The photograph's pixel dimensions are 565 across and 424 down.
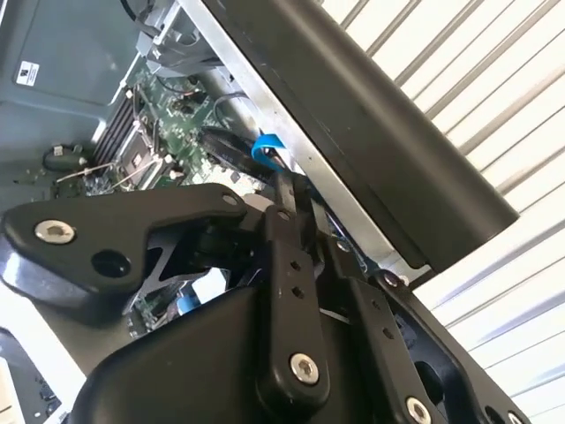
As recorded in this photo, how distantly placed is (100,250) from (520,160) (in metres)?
0.28

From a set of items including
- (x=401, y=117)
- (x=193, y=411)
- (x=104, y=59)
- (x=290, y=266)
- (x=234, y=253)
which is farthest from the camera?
(x=104, y=59)

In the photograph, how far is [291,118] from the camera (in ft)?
0.50

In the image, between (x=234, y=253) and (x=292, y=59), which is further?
(x=292, y=59)

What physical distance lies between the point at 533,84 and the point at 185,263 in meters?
0.27

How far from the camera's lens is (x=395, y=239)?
0.13m

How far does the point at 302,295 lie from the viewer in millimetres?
81

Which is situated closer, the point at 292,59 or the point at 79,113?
the point at 292,59

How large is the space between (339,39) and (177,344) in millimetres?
134

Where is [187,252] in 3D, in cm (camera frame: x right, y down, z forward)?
(-2.8, 1.2, 10.3)

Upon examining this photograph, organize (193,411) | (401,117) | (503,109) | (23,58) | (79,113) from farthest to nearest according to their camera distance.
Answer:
(79,113) → (23,58) → (503,109) → (401,117) → (193,411)

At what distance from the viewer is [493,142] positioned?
262mm

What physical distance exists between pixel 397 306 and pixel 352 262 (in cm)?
2.0

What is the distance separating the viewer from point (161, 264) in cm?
9.8

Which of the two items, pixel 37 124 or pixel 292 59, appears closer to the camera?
pixel 292 59

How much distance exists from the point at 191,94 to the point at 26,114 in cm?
22.0

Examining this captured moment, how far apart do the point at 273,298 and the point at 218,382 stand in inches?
0.82

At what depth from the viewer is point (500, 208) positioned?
116 millimetres

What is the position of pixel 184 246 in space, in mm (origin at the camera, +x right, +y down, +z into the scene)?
(-28, 10, 101)

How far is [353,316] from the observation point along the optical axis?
8.8 centimetres

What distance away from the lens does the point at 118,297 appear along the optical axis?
6.5 centimetres

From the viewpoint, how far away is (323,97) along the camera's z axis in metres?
0.14

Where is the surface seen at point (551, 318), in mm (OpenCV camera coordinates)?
(193, 77, 248)
